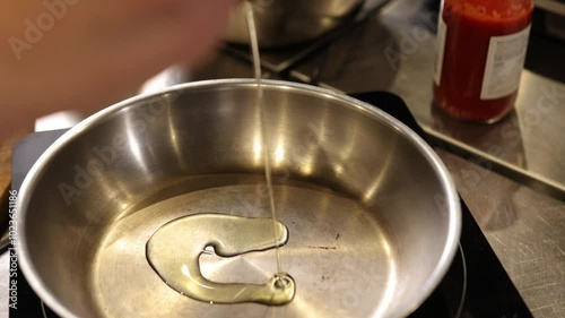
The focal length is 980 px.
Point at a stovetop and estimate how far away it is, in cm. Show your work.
Position in the image: (448, 300)
Endpoints: (14, 187), (502, 268)
Apparent size = √((502 - 14)² + (268 - 187)²) = 495 px
Actual size ≈ 30.5 cm
Depth = focal length × actual size / apparent size = 980 × 30.5 / 495 = 60.4 cm
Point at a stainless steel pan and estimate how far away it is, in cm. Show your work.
Position in the image: (217, 168)
Endpoints: (20, 205), (458, 202)
Apparent size = √((458 - 20)² + (205 - 202)²) = 438 px
Actual size ≈ 28.9 cm
Depth = focal length × actual size / apparent size = 980 × 28.9 / 438 = 64.7 cm
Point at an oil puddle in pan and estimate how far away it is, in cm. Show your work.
Position in the image: (225, 242)
Endpoints: (147, 245), (292, 277)
Apparent size = √((292 - 147)² + (277 - 245)²) = 148 px
Actual size ≈ 9.5 cm
Depth = focal length × actual size / apparent size = 980 × 9.5 / 148 = 62.9 cm
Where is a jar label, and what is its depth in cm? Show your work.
Position in the image: (504, 65)
Endpoints: (490, 99), (529, 25)
Apparent size = √((529 - 490)² + (99 - 25)²) = 84 px
Actual size ≈ 6.0 cm
Depth = focal length × actual size / apparent size = 980 × 6.0 / 84 = 70.0 cm
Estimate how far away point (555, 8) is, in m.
0.81
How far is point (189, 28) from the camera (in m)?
0.79
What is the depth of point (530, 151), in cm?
73.1
